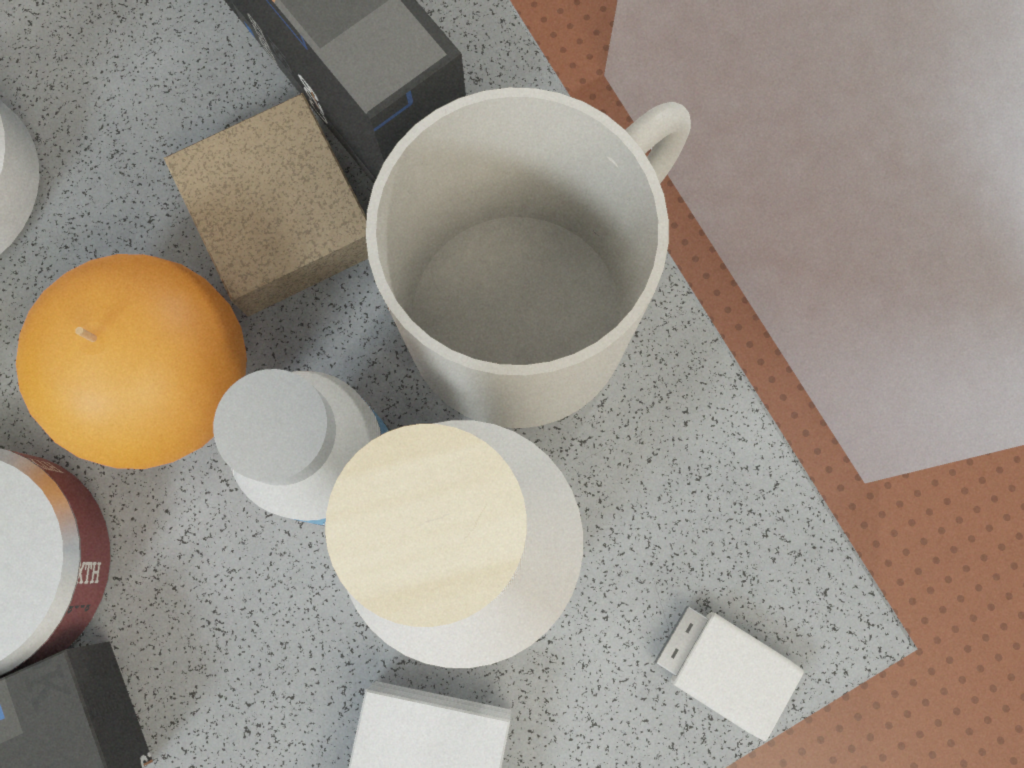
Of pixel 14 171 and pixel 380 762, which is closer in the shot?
pixel 380 762

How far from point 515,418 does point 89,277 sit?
0.511 feet

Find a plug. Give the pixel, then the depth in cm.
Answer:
[729, 671], 34.9 cm

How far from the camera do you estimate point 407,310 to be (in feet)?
1.197

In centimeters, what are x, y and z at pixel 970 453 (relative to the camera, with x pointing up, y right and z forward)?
(-5.9, 39.2, 81.1)

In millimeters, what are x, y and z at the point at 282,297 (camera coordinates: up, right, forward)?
(35, -93, 384)

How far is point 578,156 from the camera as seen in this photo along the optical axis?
0.320 meters

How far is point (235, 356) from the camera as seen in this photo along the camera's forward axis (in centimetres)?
34.0

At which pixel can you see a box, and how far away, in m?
(271, 205), 0.369 m

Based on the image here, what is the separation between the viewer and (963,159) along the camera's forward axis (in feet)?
2.043

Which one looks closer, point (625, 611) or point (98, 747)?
point (98, 747)

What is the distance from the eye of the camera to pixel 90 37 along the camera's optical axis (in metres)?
0.410

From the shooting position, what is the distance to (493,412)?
345 mm

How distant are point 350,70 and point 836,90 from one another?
1.704ft

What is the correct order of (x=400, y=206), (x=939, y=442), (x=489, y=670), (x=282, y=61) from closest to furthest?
(x=400, y=206)
(x=489, y=670)
(x=282, y=61)
(x=939, y=442)

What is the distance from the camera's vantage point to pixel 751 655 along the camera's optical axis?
13.77 inches

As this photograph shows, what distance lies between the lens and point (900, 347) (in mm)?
828

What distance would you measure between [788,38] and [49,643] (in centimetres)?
66.1

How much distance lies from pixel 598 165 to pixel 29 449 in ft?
0.815
